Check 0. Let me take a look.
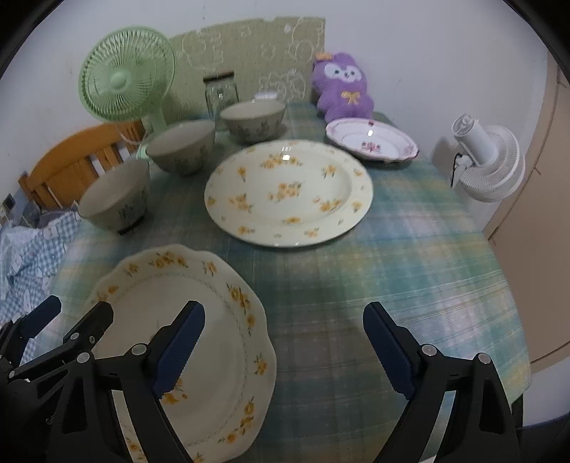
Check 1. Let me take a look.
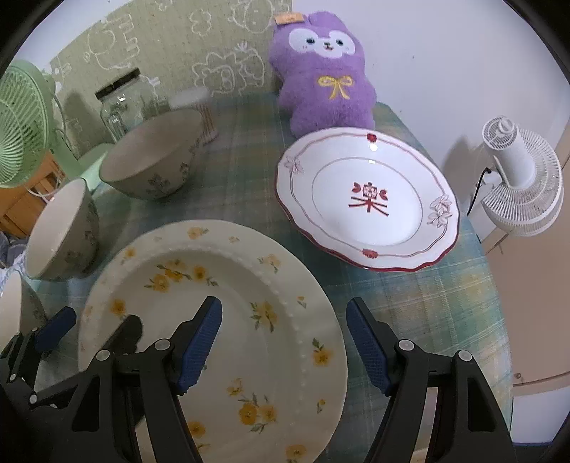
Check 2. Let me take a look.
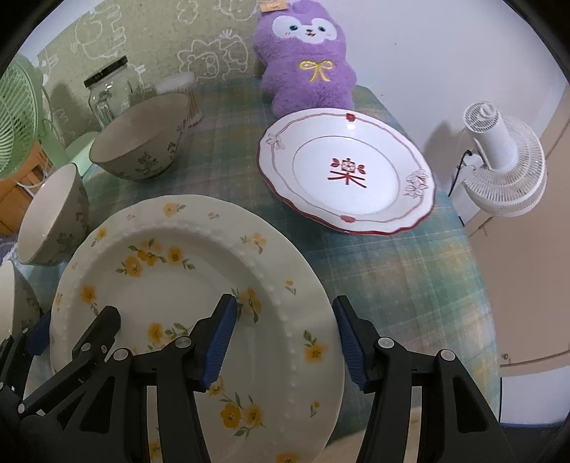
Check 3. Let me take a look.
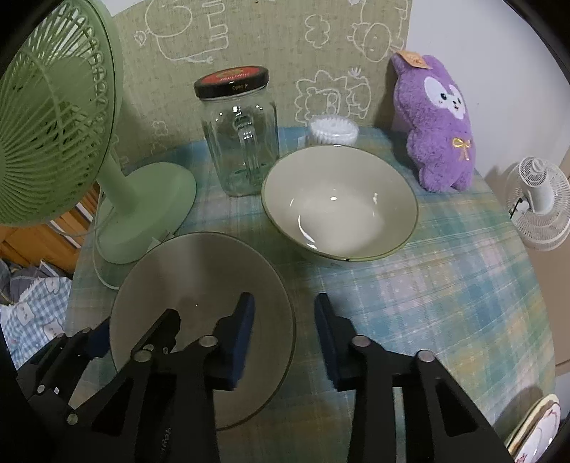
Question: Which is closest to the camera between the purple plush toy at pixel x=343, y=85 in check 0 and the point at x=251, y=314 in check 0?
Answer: The point at x=251, y=314 in check 0 is closer to the camera.

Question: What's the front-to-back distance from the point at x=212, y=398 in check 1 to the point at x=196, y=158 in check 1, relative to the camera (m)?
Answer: About 0.073 metres.

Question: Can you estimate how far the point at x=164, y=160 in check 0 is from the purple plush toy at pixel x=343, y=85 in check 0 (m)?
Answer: Roughly 0.399 metres in a straight line.

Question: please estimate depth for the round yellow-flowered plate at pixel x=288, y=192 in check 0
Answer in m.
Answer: Estimated at 0.283 metres.

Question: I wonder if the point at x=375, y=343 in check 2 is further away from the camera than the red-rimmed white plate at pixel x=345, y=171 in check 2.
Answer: Nope.

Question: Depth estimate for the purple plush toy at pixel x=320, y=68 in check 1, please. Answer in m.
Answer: Depth: 0.197 metres.

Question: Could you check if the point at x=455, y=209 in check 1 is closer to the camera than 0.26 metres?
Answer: Yep.

